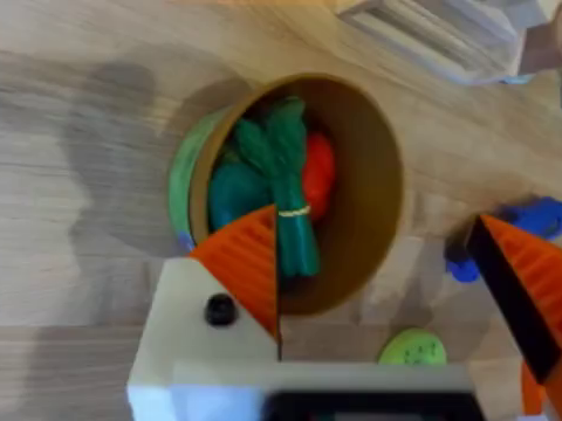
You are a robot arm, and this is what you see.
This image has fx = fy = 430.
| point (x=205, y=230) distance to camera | 20.2 centimeters. |
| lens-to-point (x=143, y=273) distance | 28.8 centimeters. |
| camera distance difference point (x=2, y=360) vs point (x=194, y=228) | 3.8 centimeters. |
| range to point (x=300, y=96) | 25.4 centimeters. |
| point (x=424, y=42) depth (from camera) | 38.9 centimeters. |
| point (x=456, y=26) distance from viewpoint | 37.4 centimeters. |
